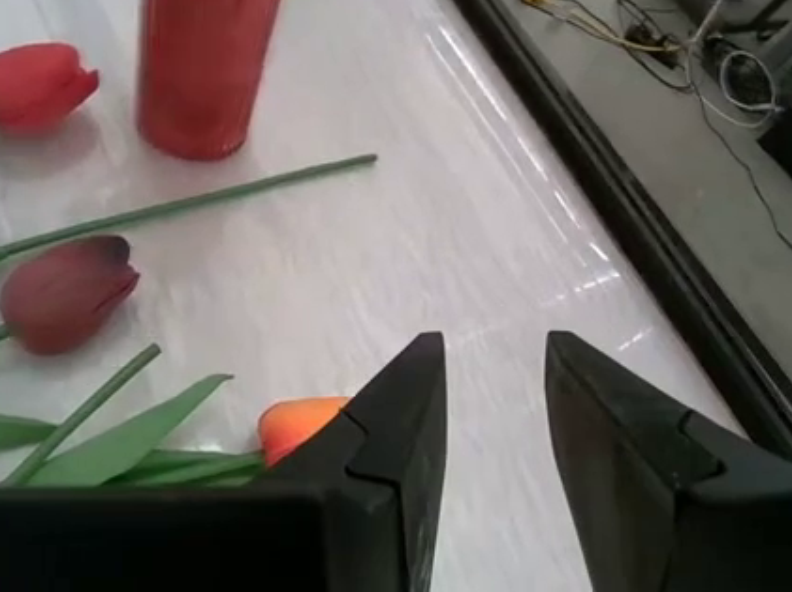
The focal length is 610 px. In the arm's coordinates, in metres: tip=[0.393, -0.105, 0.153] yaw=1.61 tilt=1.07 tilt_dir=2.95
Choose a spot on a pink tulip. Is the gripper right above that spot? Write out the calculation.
Pink tulip: at (64, 290)
Going straight down, the gripper lands at: (303, 547)
Gap right in the picture ≈ -0.100 m
Gap up in the picture ≈ 0.067 m
Picture right, in the arm's axes = (cos(yaw), sin(yaw)) = (cos(1.61), sin(1.61)) = (-0.039, 0.999)
Picture up, in the arm's axes = (-sin(yaw), cos(yaw)) = (-0.999, -0.039)
Move = gap right × picture right + gap up × picture up = -0.100 × (-0.039, 0.999) + 0.067 × (-0.999, -0.039) = (-0.063, -0.103) m
Goal = tip + move = (0.393, -0.105) + (-0.063, -0.103) = (0.330, -0.208) m
Length of the move = √((-0.063)² + (-0.103)²) = 0.121 m
Lined up (within 0.02 m)? 0.121 ≥ 0.02, so no
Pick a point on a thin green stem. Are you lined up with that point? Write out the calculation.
Thin green stem: at (126, 373)
Going straight down, the gripper lands at: (303, 547)
Gap right in the picture ≈ -0.075 m
Gap up in the picture ≈ 0.049 m
Picture right, in the arm's axes = (cos(yaw), sin(yaw)) = (cos(1.61), sin(1.61)) = (-0.039, 0.999)
Picture up, in the arm's axes = (-sin(yaw), cos(yaw)) = (-0.999, -0.039)
Move = gap right × picture right + gap up × picture up = -0.075 × (-0.039, 0.999) + 0.049 × (-0.999, -0.039) = (-0.046, -0.077) m
Goal = tip + move = (0.393, -0.105) + (-0.046, -0.077) = (0.347, -0.182) m
Length of the move = √((-0.046)² + (-0.077)²) = 0.090 m
Lined up (within 0.02 m)? 0.090 ≥ 0.02, so no
